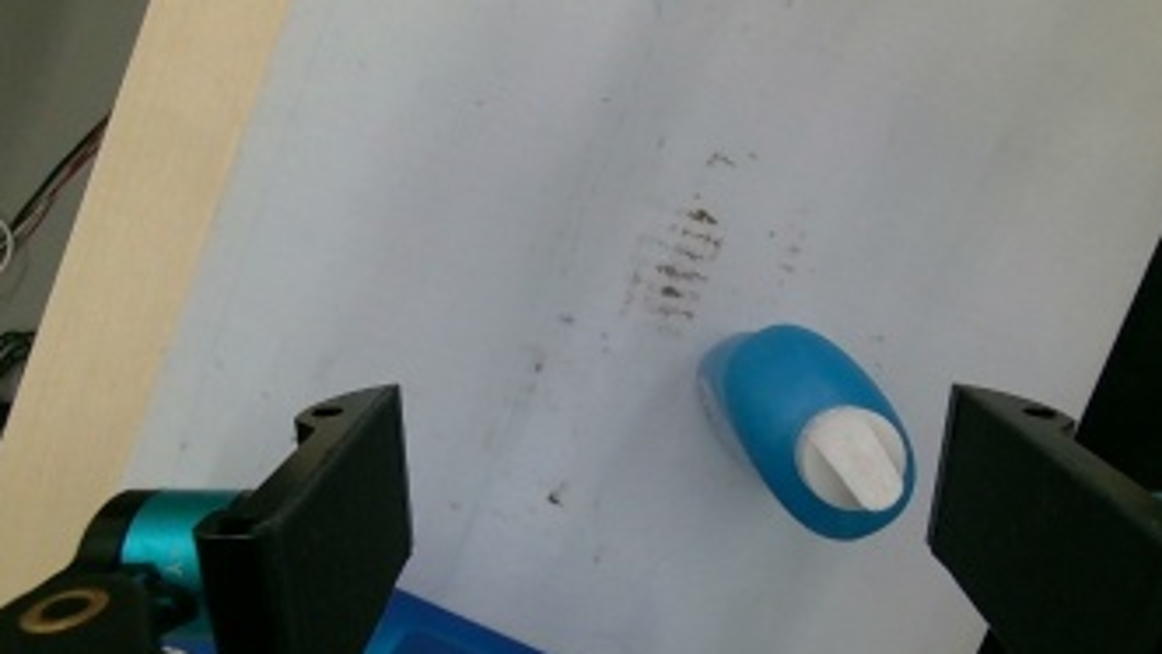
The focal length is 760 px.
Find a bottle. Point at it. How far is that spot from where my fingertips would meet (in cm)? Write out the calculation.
Where the fingertips would meet: at (670, 466), depth ≈ 11.4 cm
Bottle: at (810, 431), depth ≈ 24.7 cm
Ahead = object depth − fingertip depth = 24.7 − 11.4 = 13.3 cm
Right of the fingertips ≈ 5.7 cm
Down from the fingertips ≈ -0.2 cm
Total distance = √(ahead² + right² + down²) = √(13.3² + 5.7² + (-0.2)²) = 14.5 cm
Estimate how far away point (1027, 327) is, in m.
0.421
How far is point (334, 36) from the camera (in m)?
0.432
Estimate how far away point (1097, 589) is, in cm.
7.6
